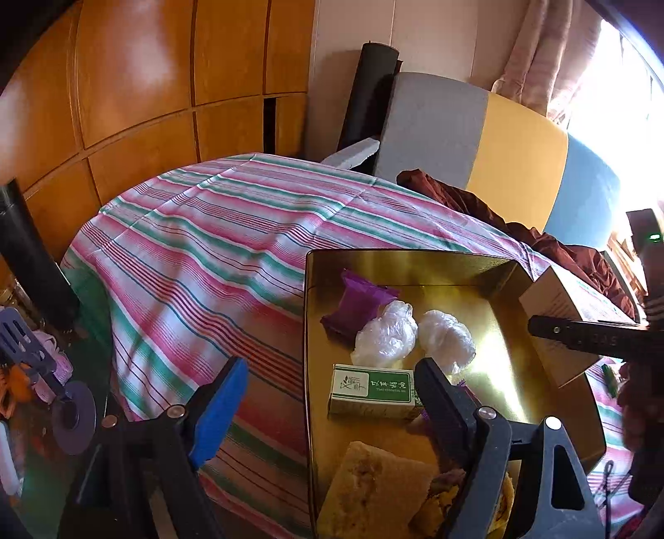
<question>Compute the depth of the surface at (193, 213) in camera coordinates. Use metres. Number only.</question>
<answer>0.388</answer>
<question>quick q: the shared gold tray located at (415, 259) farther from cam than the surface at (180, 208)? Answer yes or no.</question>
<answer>no</answer>
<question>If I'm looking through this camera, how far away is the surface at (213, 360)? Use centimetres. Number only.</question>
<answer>20.9</answer>
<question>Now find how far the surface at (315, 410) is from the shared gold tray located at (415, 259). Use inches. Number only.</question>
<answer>7.3</answer>
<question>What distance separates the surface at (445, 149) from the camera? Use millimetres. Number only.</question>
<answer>793</answer>
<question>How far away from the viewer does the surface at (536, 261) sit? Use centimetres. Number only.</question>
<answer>37.9</answer>
